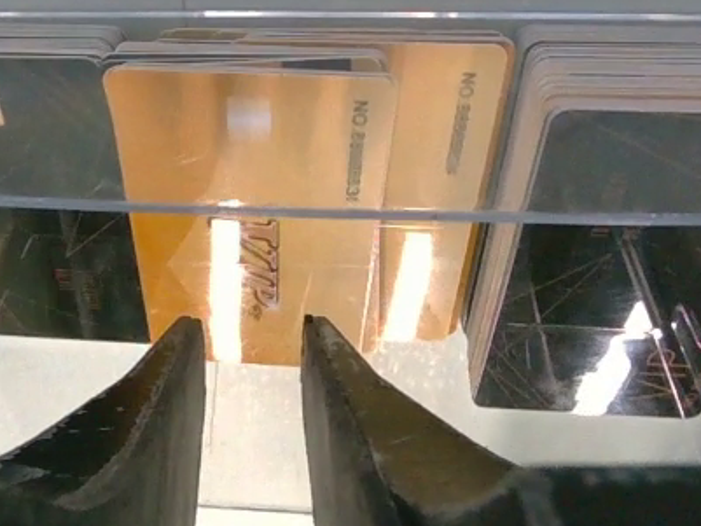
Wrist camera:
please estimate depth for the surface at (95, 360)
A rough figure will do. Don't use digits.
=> twenty-four centimetres
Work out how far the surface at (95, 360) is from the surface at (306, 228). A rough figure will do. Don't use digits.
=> eleven centimetres
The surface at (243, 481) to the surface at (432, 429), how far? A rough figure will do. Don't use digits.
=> twenty-one centimetres
